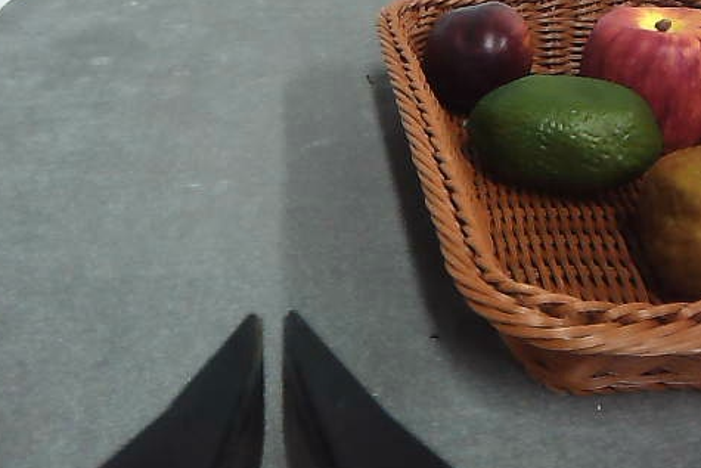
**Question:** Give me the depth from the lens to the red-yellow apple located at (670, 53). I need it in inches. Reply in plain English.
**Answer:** The range from the camera to the red-yellow apple located at (670, 53) is 12.4 inches.

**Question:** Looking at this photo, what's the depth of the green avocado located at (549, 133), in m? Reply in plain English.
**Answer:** The camera sees the green avocado located at (549, 133) at a depth of 0.296 metres.

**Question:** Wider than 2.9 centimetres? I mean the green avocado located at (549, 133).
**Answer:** yes

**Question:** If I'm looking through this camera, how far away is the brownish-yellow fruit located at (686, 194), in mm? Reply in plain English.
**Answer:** The camera is separated from the brownish-yellow fruit located at (686, 194) by 248 millimetres.

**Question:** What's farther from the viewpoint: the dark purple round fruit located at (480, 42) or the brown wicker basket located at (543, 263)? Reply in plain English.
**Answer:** Between the dark purple round fruit located at (480, 42) and the brown wicker basket located at (543, 263), the more distant from the lens is the dark purple round fruit.

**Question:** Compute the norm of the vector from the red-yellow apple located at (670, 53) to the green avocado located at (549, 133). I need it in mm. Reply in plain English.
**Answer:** The red-yellow apple located at (670, 53) and the green avocado located at (549, 133) sit about 77 millimetres from each other.

